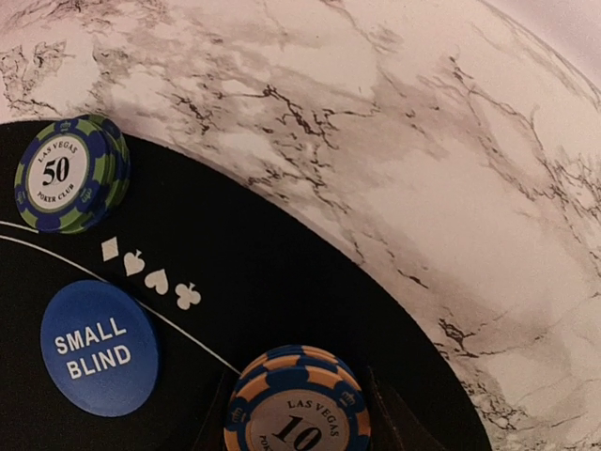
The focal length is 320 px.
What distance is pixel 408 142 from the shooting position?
12.0 centimetres

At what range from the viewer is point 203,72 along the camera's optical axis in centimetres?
11.9

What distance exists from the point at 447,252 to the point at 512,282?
36 mm

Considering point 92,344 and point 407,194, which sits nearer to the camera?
point 92,344

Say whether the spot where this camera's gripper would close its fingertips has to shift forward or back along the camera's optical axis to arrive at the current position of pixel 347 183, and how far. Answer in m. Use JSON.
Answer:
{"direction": "forward", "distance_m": 0.021}

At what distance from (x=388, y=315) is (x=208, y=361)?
0.06 meters

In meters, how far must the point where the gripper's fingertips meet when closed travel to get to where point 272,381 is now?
0.02

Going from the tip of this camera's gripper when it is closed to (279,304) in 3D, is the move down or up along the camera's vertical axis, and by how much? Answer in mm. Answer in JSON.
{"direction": "up", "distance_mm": 26}

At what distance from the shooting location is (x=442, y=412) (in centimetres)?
9.8

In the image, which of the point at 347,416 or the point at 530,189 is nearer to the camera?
the point at 347,416

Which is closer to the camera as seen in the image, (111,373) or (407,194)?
(111,373)

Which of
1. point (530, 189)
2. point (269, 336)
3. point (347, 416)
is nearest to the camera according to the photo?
point (347, 416)

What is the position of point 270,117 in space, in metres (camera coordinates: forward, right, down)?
(0.117, -0.008, -0.039)

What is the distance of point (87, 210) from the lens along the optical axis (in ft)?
0.29

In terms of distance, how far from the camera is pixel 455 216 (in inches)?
4.55

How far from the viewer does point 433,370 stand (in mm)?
101

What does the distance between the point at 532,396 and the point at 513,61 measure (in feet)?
0.57

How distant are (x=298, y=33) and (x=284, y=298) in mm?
110

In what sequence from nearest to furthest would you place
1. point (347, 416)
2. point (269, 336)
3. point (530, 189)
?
1. point (347, 416)
2. point (269, 336)
3. point (530, 189)

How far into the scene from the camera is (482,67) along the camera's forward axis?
0.13 m

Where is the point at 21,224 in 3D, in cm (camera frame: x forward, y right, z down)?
(9.9, -10.9, 0.0)

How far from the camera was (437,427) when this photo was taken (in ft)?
0.32

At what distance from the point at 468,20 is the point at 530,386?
0.19 meters

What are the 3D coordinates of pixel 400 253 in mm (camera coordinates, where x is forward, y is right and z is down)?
(111, 38, 11)

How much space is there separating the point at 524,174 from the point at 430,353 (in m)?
0.09

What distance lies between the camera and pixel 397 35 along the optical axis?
0.13 m

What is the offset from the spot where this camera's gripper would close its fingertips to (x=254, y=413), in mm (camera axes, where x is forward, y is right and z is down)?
(-20, -11, -3)
